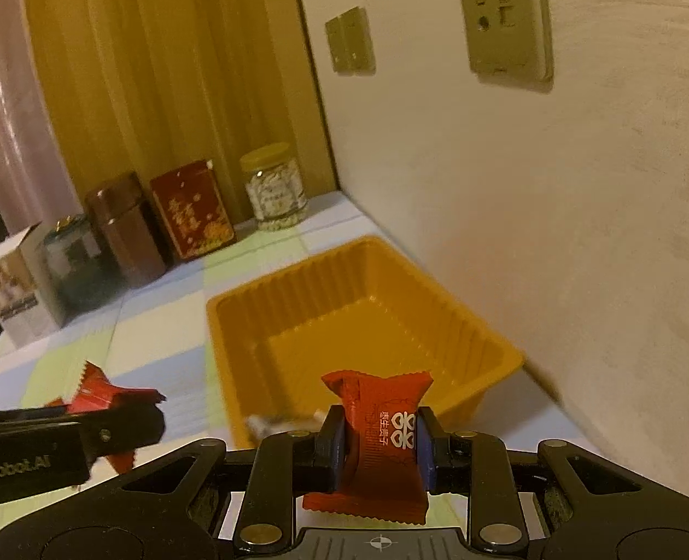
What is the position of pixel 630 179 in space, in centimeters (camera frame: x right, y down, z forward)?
(14.9, -5.7, 17.4)

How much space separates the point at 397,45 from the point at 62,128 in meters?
0.629

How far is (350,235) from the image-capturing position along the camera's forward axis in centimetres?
64.8

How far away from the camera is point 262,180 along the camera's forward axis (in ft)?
2.252

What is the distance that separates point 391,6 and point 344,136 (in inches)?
13.57

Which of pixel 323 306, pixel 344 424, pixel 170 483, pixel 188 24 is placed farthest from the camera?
pixel 188 24

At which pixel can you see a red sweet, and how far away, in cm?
[381, 432], 12.4 cm

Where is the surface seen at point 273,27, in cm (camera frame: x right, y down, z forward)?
(-13.9, -46.8, 64.9)

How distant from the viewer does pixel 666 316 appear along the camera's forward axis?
0.173m

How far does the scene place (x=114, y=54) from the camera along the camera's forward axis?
1.897 feet

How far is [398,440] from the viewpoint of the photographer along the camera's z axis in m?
0.122

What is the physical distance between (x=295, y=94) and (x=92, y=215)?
0.435 m

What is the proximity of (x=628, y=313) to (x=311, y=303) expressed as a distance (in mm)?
342

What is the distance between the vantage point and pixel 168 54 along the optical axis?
0.614m

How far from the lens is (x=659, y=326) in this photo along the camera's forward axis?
0.180 metres

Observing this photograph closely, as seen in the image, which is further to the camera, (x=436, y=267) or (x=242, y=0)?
(x=242, y=0)

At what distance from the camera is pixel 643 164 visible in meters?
0.162

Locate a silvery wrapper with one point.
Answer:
[272, 421]

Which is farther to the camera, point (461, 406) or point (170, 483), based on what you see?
point (461, 406)
